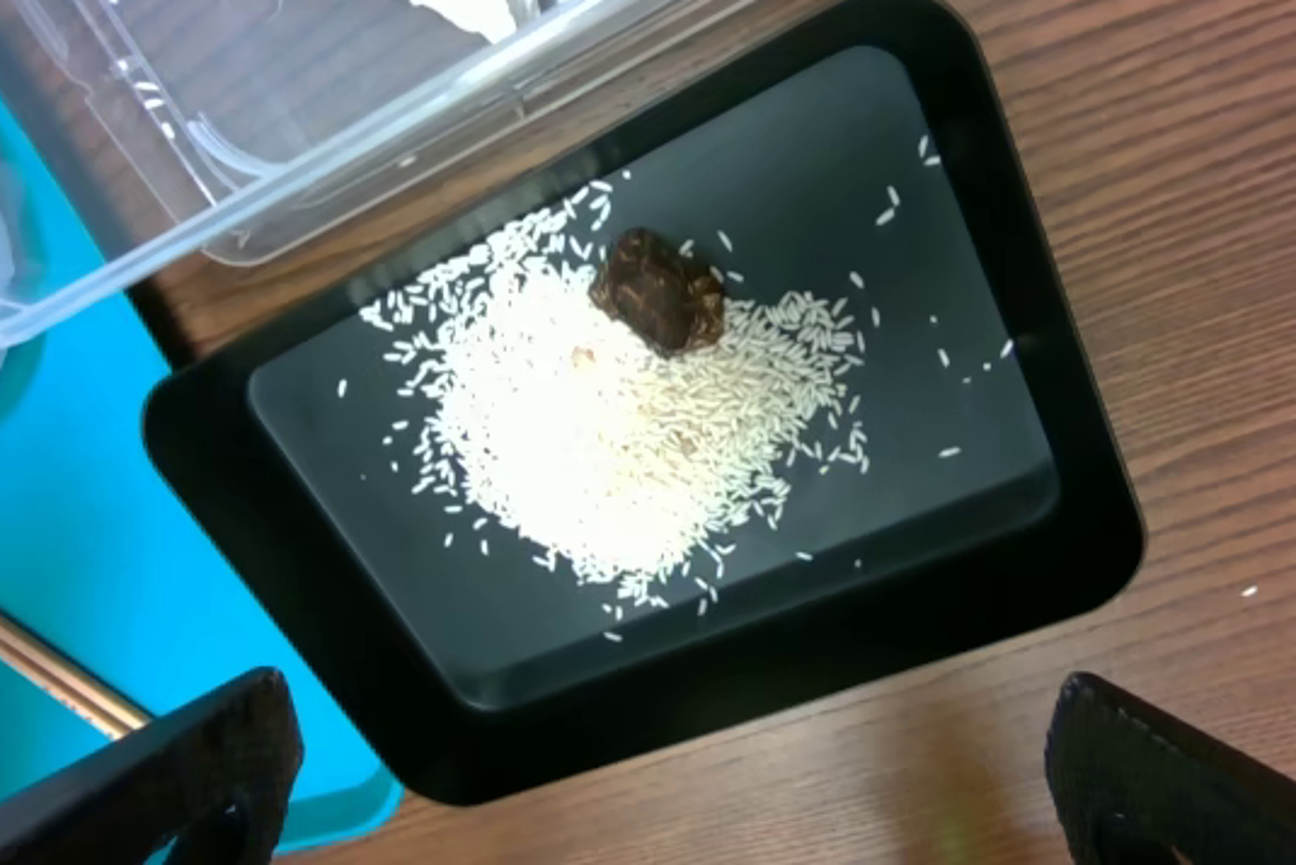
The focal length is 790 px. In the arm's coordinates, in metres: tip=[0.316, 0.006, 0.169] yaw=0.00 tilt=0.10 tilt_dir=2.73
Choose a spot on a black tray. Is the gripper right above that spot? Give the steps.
Black tray: at (495, 699)
Where the gripper would land: (718, 334)
Gap right in the image ≈ -0.088 m
Gap up in the image ≈ -0.161 m
Image right, in the arm's axes = (cos(yaw), sin(yaw)) = (cos(0.00), sin(0.00)) = (1.000, 0.000)
Image up, in the arm's axes = (-sin(yaw), cos(yaw)) = (0.000, 1.000)
Move = gap right * image right + gap up * image up = -0.088 * (1.000, 0.000) + (-0.161) * (0.000, 1.000) = (-0.088, -0.161) m
Goal = tip + move = (0.316, 0.006) + (-0.088, -0.161) = (0.228, -0.155) m
Distance to move = sqrt((-0.088)^2 + (-0.161)^2) = 0.183 m
Lined up (within 0.02 m)? 0.183 >= 0.02, so no
